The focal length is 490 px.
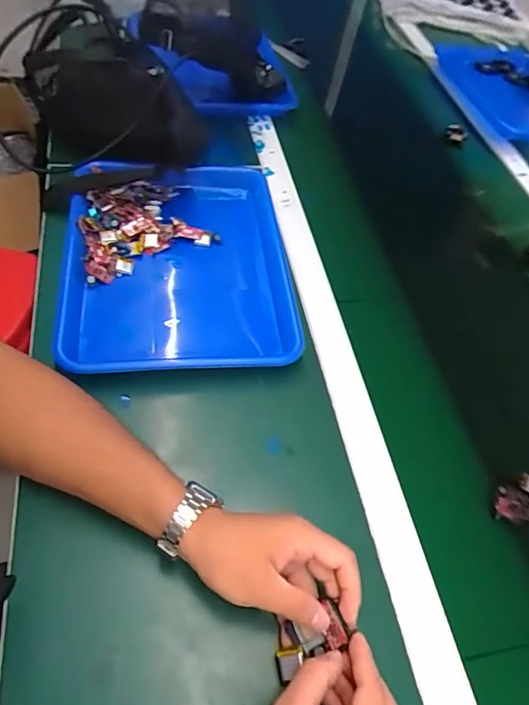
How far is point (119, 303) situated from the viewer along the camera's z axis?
0.555 m

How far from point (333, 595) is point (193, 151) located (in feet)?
1.724

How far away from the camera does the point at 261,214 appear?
0.658 meters

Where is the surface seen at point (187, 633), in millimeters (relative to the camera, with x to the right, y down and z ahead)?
(-58, 213, 375)

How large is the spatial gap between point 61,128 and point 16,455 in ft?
1.687

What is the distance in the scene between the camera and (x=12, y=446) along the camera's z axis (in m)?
0.399

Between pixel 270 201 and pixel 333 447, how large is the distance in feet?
1.194

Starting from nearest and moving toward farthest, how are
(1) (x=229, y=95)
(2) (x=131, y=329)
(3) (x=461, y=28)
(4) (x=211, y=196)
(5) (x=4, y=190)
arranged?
(2) (x=131, y=329) → (4) (x=211, y=196) → (1) (x=229, y=95) → (3) (x=461, y=28) → (5) (x=4, y=190)

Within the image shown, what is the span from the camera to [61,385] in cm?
41.9

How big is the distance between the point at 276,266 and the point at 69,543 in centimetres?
37.4

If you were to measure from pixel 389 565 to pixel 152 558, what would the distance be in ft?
0.661

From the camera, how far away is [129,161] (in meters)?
0.634

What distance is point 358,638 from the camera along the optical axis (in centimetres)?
34.0

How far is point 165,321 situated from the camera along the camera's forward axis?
20.76 inches

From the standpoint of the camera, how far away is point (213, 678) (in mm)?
360

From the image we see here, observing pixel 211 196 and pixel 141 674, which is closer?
pixel 141 674

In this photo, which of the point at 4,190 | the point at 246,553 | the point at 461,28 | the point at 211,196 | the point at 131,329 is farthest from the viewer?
the point at 4,190

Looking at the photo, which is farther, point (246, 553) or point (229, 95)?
point (229, 95)

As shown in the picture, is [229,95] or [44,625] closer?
[44,625]

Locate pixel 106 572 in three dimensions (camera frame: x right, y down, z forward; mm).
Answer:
(-125, 174, 390)

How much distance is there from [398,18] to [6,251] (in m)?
0.989

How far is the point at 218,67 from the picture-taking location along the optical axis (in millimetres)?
780

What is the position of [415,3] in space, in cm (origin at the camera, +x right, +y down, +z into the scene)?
(35.2, -81.1, 114.9)
